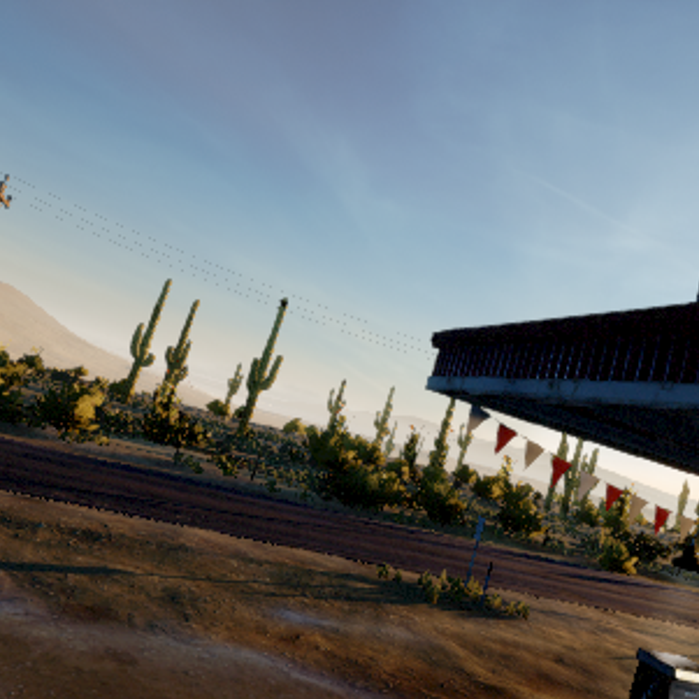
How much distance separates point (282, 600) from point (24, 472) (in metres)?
8.53

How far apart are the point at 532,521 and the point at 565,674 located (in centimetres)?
2094

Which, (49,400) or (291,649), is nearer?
(291,649)

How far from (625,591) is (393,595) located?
12.9m

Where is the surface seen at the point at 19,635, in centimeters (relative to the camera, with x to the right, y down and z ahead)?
(-361, 321, 939)

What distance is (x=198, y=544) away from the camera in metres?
15.9

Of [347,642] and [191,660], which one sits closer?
[191,660]

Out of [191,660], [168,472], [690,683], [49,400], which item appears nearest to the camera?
[690,683]

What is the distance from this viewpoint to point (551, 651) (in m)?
14.3

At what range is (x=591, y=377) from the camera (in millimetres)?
6433

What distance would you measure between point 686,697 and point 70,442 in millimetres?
22993

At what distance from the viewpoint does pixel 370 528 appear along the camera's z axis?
80.7 ft

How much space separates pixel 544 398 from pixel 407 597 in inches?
394

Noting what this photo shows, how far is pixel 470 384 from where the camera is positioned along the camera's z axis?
8770 millimetres

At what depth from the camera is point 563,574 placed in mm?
25040

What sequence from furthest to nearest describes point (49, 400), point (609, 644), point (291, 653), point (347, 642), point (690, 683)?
point (49, 400) → point (609, 644) → point (347, 642) → point (291, 653) → point (690, 683)

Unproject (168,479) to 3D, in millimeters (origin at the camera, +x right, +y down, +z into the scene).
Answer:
(-5288, 3938, 24320)

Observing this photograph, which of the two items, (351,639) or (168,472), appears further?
(168,472)

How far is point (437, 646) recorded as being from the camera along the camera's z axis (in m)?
12.8

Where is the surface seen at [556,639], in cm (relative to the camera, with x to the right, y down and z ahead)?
(440, 605, 1539)

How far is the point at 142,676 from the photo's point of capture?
8.97 m

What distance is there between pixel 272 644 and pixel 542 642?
6506mm

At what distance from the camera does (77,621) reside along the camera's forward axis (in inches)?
405
